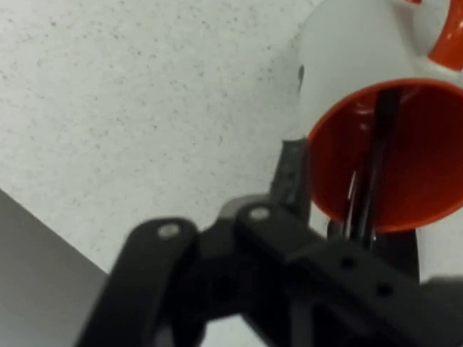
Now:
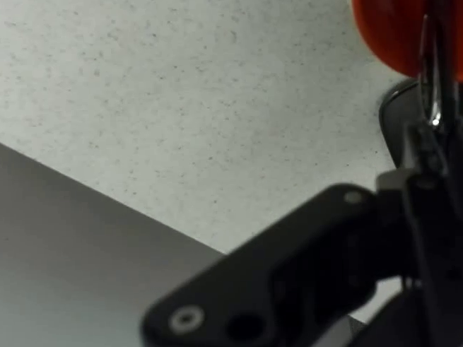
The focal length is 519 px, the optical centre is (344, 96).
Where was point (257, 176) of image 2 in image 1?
hidden
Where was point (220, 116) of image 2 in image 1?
[192, 200]
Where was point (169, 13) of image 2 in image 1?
[172, 113]
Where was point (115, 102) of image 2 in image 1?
[106, 172]
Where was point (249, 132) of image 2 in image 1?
[214, 218]
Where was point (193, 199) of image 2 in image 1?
hidden
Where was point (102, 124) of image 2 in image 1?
[89, 187]
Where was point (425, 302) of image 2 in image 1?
on the gripper
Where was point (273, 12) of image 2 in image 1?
[257, 128]
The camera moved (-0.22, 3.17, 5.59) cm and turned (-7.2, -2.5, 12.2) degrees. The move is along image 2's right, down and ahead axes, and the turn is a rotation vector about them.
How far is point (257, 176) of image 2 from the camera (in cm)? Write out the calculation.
Match in image 1: hidden, so can't triangulate
Depth ≈ 33.5 cm
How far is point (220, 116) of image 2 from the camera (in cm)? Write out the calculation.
Match in image 1: (192, 200)
Lens distortion: small
Corrected for the turn = (192, 200) rotated by (7.2, 2.5, -12.2) degrees = (237, 159)
Disparity in y = 159 - 116 = 43 px
Pixels from centre = 159 - 96 = 63 px
Depth = (focal length × move down - pixels from centre × move ahead) / disparity = (519 × 3.17 - 63 × 5.59) / 43 = (1645.23 - 352.17) / 43 = 1293.06 / 43 = 30.1 cm
